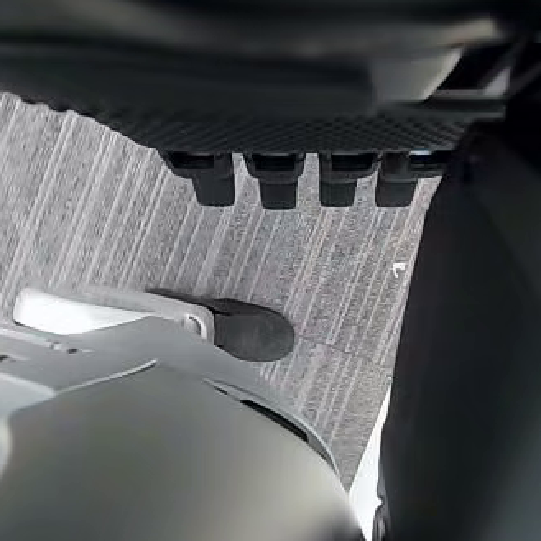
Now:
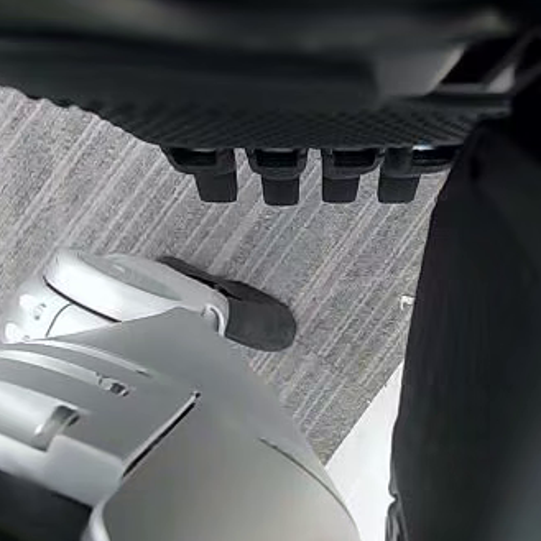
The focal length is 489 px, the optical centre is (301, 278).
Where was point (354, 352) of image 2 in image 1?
[362, 333]
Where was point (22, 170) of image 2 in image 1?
out of view
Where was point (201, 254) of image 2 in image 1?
[184, 278]
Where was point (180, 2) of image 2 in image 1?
on the gripper
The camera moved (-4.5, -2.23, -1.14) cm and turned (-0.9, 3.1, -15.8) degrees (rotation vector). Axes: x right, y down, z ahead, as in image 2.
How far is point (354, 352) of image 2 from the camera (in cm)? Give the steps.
In image 1: (362, 333)
Lens distortion: small
Corrected for the turn = (362, 333) rotated by (0.9, -3.1, 15.8) degrees = (319, 336)
Disparity in x = 319 - 354 = -35 px
Pixels from centre = 319 - 301 = 18 px
Depth = (focal length * move right - pixels from centre * move ahead) / disparity = (489 * (-4.5) - 18 * (-1.14)) / (-35) = (-2200.5 - (-20.52)) / (-35) = -2179.98 / (-35) = 62.3 cm
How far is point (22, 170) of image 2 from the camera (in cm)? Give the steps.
In image 1: out of view, so can't triangulate
Depth ~ 55.3 cm
